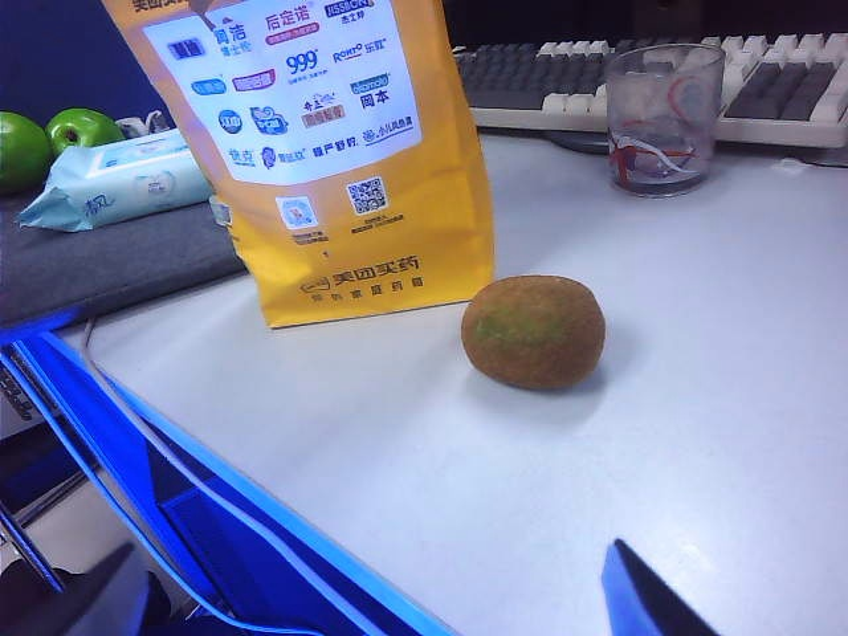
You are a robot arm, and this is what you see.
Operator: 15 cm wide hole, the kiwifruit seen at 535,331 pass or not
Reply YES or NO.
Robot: YES
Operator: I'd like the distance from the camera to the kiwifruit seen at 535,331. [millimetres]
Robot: 281 mm
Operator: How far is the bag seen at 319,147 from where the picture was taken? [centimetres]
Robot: 31 cm
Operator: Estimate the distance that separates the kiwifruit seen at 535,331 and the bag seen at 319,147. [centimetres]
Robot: 14 cm
